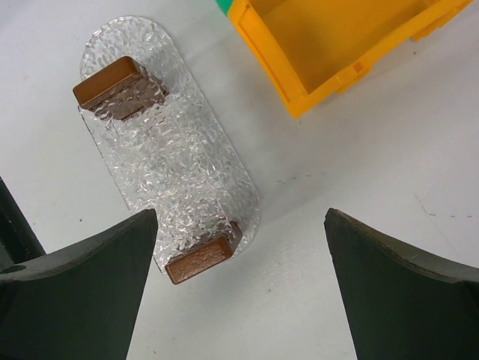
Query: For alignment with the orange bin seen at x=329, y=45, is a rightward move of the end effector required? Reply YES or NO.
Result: YES
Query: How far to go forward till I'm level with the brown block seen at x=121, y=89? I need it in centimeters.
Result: 14.4 centimeters
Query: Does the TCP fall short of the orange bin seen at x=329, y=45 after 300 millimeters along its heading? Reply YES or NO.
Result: NO
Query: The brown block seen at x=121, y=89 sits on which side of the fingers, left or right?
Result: left
